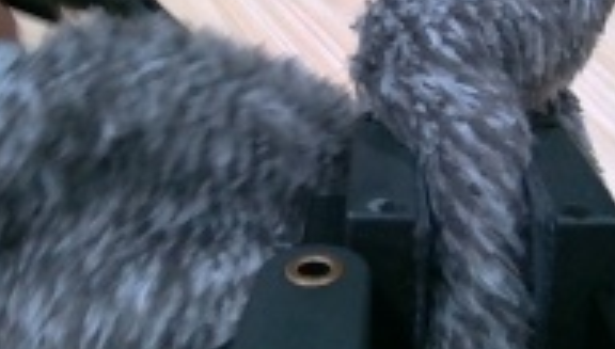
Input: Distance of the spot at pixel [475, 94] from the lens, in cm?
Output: Estimated at 8.5 centimetres.
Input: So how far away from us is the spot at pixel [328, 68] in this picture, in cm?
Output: Roughly 30.3 centimetres from the viewpoint.
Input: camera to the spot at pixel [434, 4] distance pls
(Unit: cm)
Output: Roughly 8.8 centimetres from the viewpoint.
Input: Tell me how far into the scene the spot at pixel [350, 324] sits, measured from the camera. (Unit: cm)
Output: That's 6.3 centimetres.
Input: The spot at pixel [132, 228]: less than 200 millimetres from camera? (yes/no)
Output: yes
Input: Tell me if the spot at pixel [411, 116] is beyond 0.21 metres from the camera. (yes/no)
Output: no
